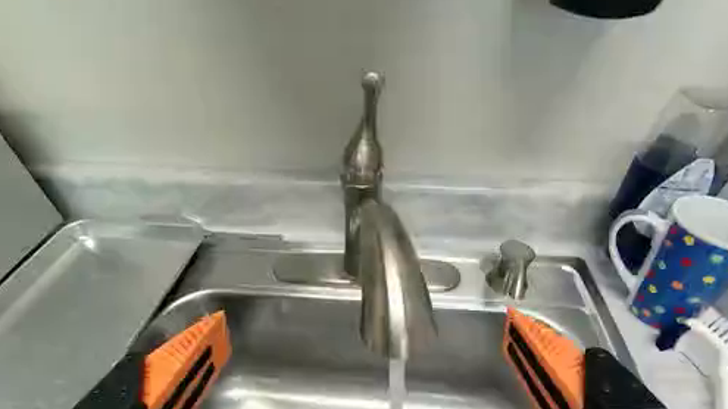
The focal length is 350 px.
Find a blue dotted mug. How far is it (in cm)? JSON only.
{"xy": [711, 240], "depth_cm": 33.6}
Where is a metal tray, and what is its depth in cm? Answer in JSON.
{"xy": [2, 383], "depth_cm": 38.9}
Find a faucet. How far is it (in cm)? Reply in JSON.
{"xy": [381, 261], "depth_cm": 23.9}
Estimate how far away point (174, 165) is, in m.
0.536
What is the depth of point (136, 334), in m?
0.412
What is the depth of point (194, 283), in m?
0.496
